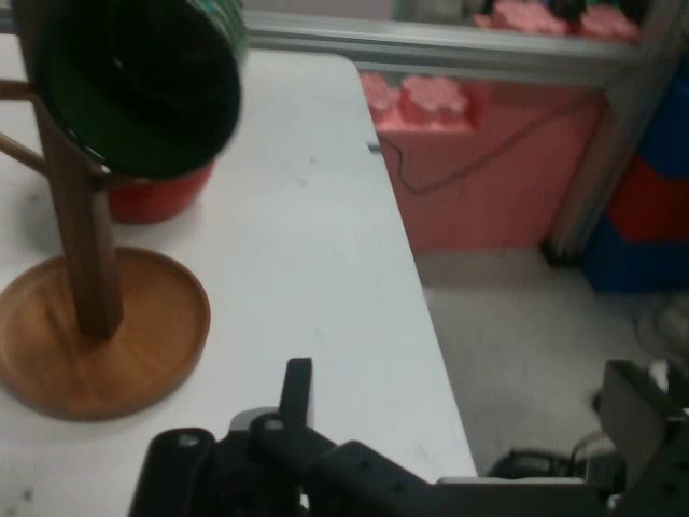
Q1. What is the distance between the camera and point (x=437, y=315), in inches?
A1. 50.7 in

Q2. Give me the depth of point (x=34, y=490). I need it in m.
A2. 0.377 m

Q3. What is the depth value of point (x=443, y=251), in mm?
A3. 1454 mm

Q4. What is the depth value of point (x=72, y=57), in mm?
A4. 320 mm

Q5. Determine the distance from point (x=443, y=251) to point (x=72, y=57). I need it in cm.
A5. 119.0 cm

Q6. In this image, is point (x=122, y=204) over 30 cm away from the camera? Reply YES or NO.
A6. YES

